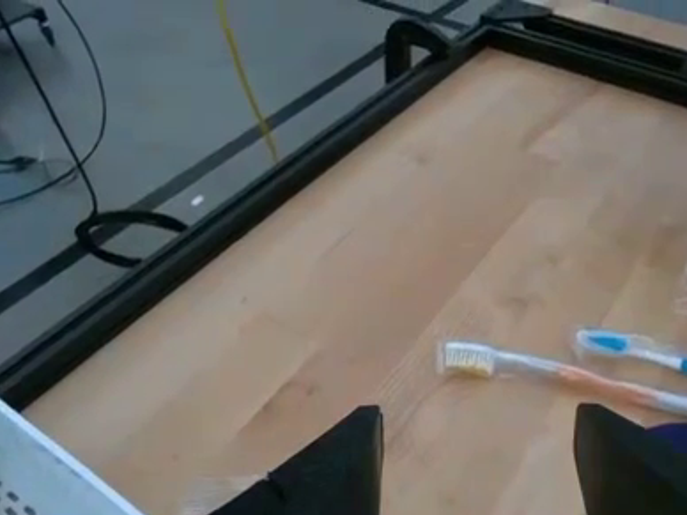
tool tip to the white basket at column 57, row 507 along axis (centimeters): 11.2
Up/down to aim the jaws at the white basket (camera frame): down
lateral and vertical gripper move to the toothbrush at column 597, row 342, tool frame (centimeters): 9.8 to the right; 7.8 down
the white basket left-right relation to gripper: left
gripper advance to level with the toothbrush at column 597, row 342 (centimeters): 23.7
